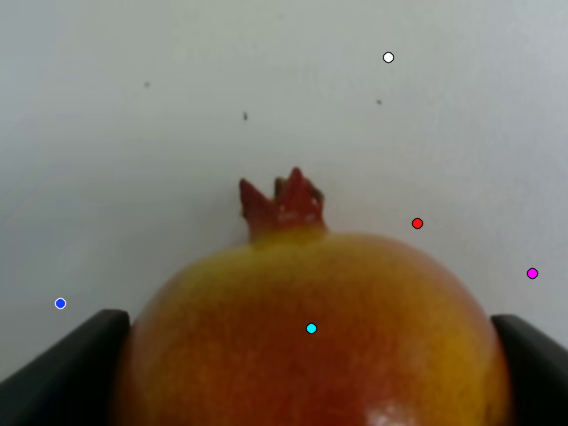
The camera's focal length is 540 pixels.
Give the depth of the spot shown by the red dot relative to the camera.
around 127mm
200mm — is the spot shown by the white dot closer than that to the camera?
yes
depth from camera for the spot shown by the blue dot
around 133mm
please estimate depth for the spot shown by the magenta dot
around 129mm
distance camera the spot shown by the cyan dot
around 73mm
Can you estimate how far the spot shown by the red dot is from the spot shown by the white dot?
around 39mm
